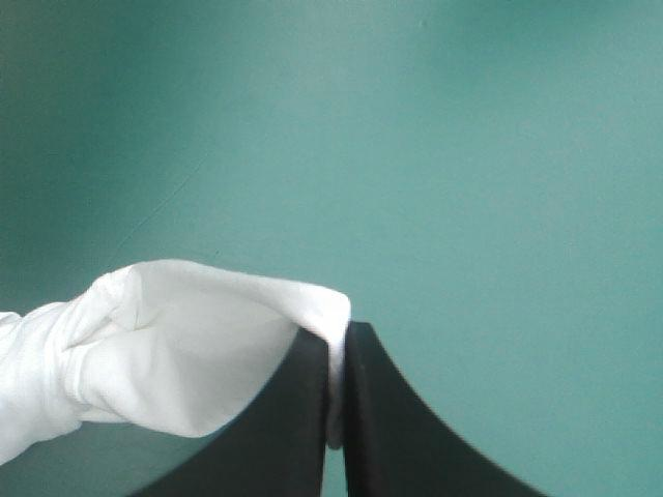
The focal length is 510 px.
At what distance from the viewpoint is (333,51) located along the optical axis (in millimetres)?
342

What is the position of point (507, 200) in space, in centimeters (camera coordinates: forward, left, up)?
(33.6, -11.5, 1.6)

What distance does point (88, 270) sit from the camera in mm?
282

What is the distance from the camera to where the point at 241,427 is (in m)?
0.076

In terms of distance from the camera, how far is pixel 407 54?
35.2 cm

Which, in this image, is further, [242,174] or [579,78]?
[579,78]

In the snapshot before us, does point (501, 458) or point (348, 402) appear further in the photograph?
point (501, 458)

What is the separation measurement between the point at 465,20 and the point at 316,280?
0.709ft

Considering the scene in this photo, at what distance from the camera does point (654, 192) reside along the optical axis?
0.356 metres

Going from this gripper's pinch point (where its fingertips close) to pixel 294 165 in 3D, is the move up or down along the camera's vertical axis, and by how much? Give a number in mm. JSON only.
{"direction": "up", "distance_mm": 69}

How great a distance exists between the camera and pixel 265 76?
1.080ft

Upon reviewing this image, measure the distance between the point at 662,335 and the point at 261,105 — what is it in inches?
11.61

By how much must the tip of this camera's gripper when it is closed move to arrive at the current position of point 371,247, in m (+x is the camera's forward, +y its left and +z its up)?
(0.191, -0.023, 0.018)

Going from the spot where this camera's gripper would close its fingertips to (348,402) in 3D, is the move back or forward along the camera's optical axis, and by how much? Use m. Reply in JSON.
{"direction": "back", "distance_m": 0.026}

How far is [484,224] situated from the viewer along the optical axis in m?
0.330

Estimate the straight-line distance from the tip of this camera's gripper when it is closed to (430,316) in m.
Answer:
0.197

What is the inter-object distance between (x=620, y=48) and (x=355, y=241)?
0.254m

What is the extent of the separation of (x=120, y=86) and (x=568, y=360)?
0.319 metres

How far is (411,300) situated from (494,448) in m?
0.095

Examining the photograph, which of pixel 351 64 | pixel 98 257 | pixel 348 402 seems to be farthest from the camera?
pixel 351 64

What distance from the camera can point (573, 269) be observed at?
33.2 centimetres

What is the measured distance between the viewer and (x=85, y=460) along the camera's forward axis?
260 millimetres

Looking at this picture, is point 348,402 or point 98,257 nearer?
point 348,402

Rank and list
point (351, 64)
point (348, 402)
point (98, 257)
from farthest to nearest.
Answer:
1. point (351, 64)
2. point (98, 257)
3. point (348, 402)

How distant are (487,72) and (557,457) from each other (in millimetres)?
249

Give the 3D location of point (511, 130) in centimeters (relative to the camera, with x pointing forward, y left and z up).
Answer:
(35.0, -12.3, 6.4)

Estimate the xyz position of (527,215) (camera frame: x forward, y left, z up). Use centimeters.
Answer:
(33.6, -12.9, 0.6)
